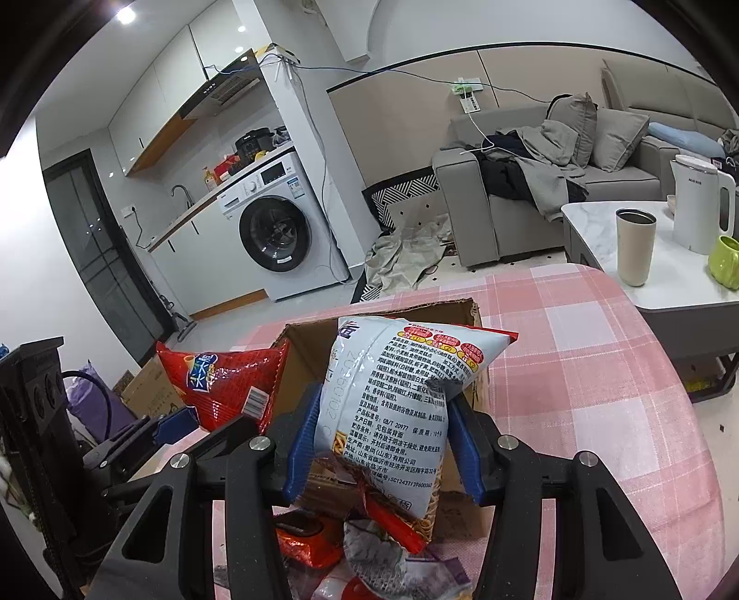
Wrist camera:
> Compute the depth of the spot at column 550, row 159 in camera coordinates. I need it in centimetres. Round it. Leave out the unit.
110
> i need the depth for the spot at column 584, row 448
I need it in centimetres. Round it. Leave out the unit.
19
> What's the camera's distance to the spot at column 395, row 490 in centimetres? Round it. Leave out the unit.
9
